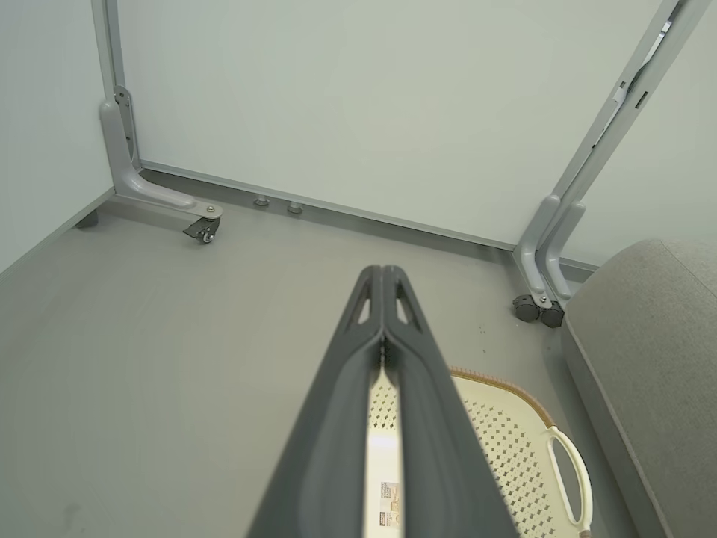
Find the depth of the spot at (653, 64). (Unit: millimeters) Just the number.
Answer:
642
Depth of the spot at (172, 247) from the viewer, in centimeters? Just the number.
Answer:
76.0
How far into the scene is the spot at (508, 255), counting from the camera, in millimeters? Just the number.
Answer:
1013
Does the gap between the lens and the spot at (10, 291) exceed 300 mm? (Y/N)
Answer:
Y
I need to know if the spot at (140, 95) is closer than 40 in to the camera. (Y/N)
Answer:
Y
